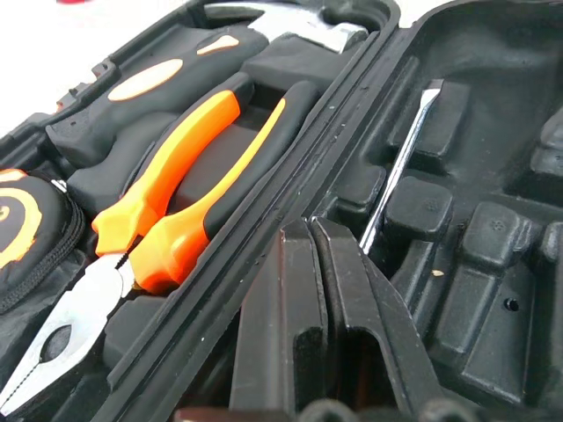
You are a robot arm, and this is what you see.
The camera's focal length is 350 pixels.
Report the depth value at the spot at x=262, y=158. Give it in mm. 116 millimetres
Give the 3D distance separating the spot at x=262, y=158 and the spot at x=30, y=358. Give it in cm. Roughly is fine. 9 centimetres
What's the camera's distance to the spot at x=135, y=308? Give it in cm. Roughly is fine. 10 centimetres
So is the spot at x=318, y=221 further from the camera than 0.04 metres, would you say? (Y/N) Y
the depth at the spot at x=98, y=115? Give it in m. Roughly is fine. 0.14 metres
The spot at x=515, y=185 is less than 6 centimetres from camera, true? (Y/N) N
